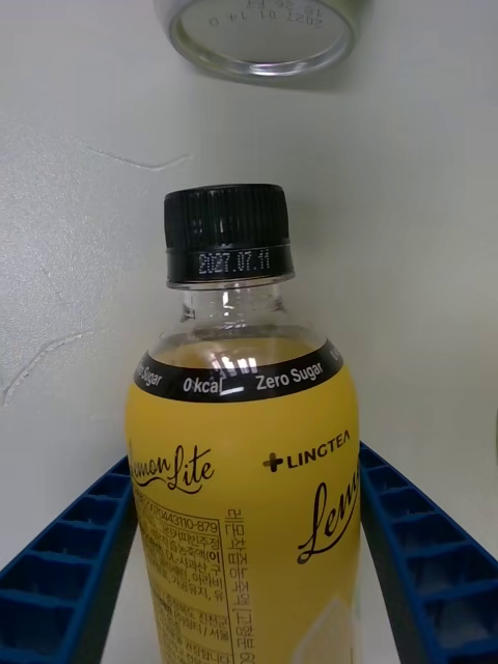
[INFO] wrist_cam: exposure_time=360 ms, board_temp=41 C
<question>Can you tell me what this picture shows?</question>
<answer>A bottle with a yellow Lingtea label and a black cap is between two blue gripper fingers, over a pale surface with part of a metal can at the top.</answer>
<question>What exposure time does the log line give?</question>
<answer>The log line gives an exposure time of 360 ms.</answer>
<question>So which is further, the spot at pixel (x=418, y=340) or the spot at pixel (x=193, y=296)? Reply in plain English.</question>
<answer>Of the spot at pixel (x=418, y=340) and the spot at pixel (x=193, y=296), the camera is farther from the spot at pixel (x=418, y=340).</answer>
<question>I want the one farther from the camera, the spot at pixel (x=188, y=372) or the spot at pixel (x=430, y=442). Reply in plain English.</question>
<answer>Checking the spot at pixel (x=188, y=372) against the spot at pixel (x=430, y=442), the farther from the camera turns out to be the spot at pixel (x=430, y=442).</answer>
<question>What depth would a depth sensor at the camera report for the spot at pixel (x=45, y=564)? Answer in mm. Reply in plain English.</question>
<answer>The distance between the lens and the spot at pixel (x=45, y=564) is 90mm.</answer>
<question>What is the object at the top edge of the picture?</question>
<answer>It looks like the end of a metal can with a date printed on it.</answer>
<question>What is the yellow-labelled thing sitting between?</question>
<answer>The yellow-labelled bottle is between two blue, ribbed gripper fingers.</answer>
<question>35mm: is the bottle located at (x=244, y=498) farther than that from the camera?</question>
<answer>yes</answer>
